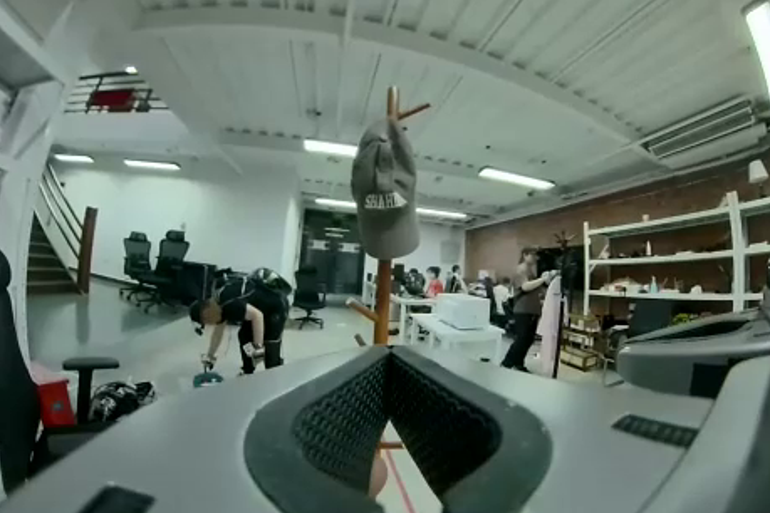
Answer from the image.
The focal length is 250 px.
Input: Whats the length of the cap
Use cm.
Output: 26 cm
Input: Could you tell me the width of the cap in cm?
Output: 11 cm
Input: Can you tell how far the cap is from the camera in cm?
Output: 44 cm
